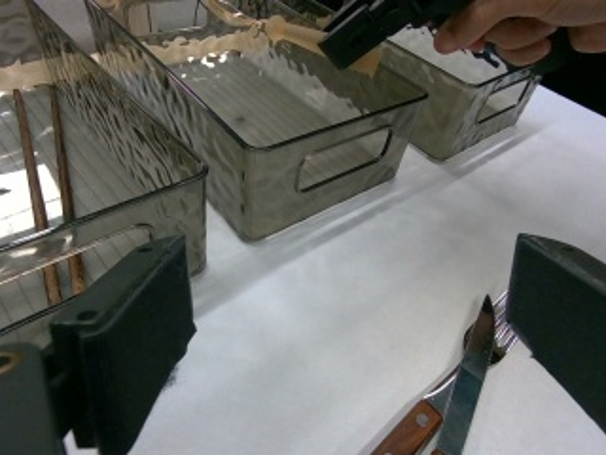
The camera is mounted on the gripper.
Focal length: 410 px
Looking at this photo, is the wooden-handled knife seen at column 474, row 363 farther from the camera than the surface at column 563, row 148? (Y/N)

N

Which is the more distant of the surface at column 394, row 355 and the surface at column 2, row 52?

surface at column 2, row 52

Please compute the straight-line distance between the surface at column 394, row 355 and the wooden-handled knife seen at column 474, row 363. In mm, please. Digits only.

44

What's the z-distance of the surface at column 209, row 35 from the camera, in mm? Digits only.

438

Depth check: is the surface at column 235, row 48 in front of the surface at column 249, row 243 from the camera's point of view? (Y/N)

N

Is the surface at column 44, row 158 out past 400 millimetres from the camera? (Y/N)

N

